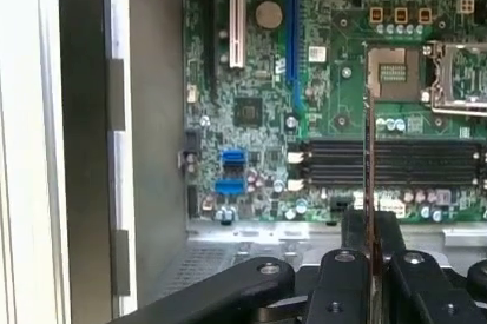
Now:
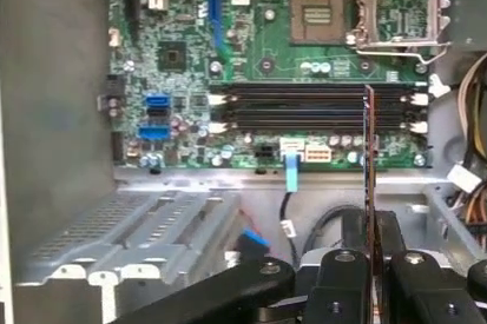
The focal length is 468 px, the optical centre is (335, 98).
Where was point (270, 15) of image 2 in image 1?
[347, 73]
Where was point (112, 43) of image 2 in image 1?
[190, 98]
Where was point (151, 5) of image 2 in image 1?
[232, 63]
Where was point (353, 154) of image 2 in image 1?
[425, 209]
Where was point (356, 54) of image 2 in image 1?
[430, 111]
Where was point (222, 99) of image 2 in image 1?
[300, 157]
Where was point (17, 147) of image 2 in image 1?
hidden
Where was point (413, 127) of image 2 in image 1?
out of view
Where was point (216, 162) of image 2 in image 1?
[289, 215]
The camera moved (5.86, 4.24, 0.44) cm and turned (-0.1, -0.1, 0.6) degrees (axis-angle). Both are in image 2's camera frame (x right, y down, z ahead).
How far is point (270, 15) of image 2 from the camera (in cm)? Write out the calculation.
Match in image 1: (347, 73)
Lens distortion: small
Corrected for the turn = (347, 73) rotated by (0.1, 0.1, -0.6) degrees = (348, 72)
Parallax in x = 348 - 270 = 78 px
Pixels from centre = 348 - 335 = 13 px
Depth = (focal length * move right - pixels from centre * move ahead) / parallax = (468 * 5.86 - 13 * 0.44) / 78 = (2742.48 - 5.72) / 78 = 2736.76 / 78 = 35.1 cm
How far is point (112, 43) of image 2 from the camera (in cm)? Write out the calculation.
Match in image 1: (190, 98)
Lens distortion: small
Corrected for the turn = (190, 98) rotated by (0.1, 0.1, -0.6) degrees = (191, 99)
Parallax in x = 191 - 112 = 79 px
Pixels from centre = 191 - 335 = -144 px
Depth = (focal length * move right - pixels from centre * move ahead) / parallax = (468 * 5.86 - (-144) * 0.44) / 79 = (2742.48 - (-63.36)) / 79 = 2805.84 / 79 = 35.5 cm
